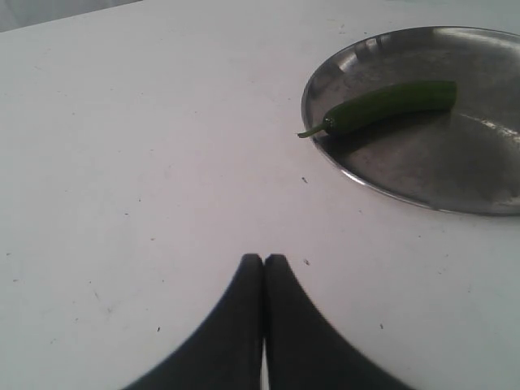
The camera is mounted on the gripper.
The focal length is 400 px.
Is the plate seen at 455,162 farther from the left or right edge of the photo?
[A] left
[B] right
A
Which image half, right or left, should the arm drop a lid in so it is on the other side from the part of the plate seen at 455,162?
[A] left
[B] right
A
